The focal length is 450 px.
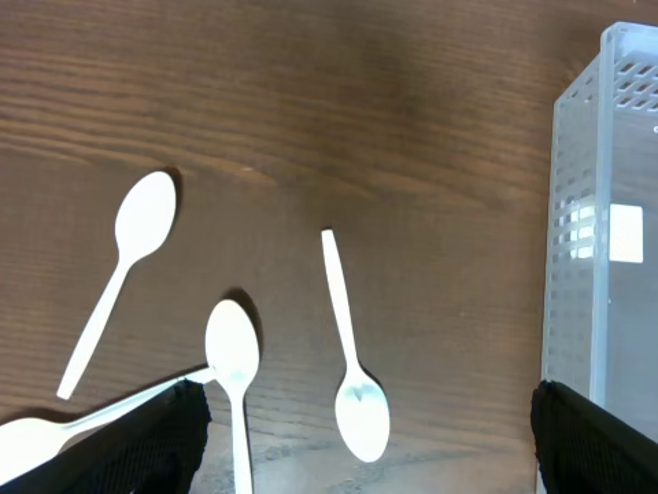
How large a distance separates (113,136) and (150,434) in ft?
1.038

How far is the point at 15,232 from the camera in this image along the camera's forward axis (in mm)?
332

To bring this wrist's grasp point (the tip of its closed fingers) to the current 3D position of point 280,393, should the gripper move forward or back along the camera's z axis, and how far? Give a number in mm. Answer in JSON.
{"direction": "forward", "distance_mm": 226}

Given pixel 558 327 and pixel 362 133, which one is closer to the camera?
pixel 558 327

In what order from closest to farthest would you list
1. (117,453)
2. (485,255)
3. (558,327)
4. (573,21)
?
(117,453), (558,327), (485,255), (573,21)

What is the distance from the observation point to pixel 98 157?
0.340m

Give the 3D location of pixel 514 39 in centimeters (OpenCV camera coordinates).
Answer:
(15.4, -17.2, 35.6)

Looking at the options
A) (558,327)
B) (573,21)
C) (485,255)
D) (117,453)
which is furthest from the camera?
(573,21)

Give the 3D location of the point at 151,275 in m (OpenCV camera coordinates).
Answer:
(-0.126, 0.020, 0.330)

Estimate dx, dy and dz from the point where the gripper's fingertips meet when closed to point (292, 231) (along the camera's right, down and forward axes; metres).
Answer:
(-0.033, -0.046, 0.240)

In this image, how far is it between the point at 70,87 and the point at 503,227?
1.128 feet

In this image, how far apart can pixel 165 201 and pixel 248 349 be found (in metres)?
0.122

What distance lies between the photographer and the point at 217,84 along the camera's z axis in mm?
347

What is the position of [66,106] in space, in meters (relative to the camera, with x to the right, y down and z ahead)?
(-0.193, -0.104, 0.344)

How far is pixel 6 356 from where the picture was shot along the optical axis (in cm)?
32.3

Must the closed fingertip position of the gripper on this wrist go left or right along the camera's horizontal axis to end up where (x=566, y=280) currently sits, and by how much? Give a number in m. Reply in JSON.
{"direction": "right", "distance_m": 0.159}

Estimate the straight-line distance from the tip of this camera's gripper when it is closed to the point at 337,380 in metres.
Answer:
0.236

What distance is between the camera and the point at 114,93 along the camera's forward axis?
1.133 ft

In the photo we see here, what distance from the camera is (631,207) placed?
1.107ft

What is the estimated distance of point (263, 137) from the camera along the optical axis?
0.343m

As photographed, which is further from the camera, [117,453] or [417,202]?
[417,202]

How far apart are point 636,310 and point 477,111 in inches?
7.91

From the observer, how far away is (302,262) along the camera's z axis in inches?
13.08

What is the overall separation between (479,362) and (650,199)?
0.637 feet

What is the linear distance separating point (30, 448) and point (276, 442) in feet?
0.535

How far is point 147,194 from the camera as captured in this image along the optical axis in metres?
0.330

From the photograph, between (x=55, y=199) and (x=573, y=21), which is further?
(x=573, y=21)
